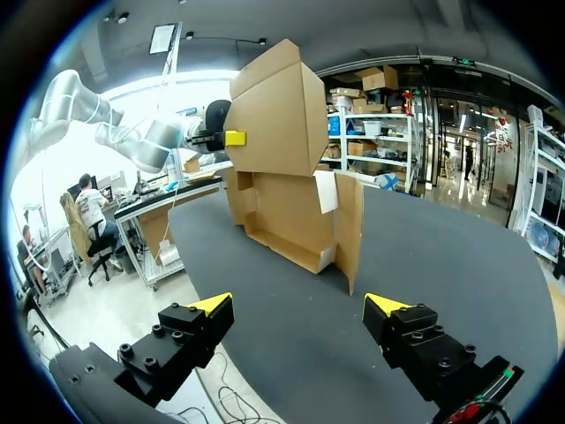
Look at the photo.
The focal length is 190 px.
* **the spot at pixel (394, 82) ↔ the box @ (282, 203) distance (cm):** 295.7
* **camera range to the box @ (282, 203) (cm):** 33.0
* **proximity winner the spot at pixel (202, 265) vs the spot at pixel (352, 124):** spot at pixel (202, 265)
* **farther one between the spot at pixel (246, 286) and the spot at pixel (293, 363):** spot at pixel (246, 286)
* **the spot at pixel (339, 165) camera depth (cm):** 322.0
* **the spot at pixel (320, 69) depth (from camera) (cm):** 275.1
